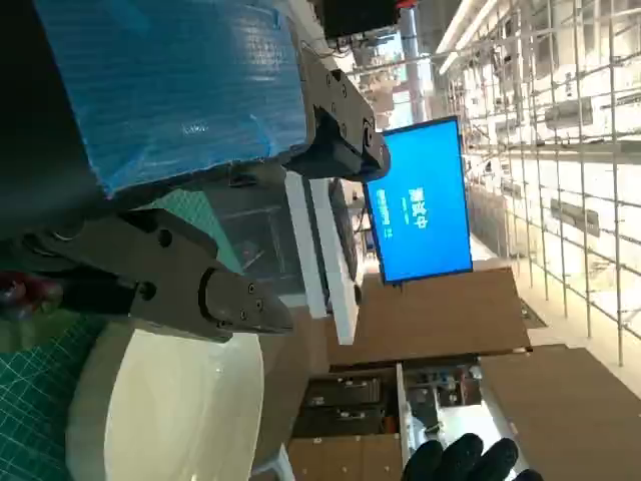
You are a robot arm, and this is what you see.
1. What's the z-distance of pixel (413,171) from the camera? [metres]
1.323
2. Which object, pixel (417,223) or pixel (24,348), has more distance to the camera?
pixel (417,223)
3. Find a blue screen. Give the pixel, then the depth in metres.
(421,200), 1.358 m
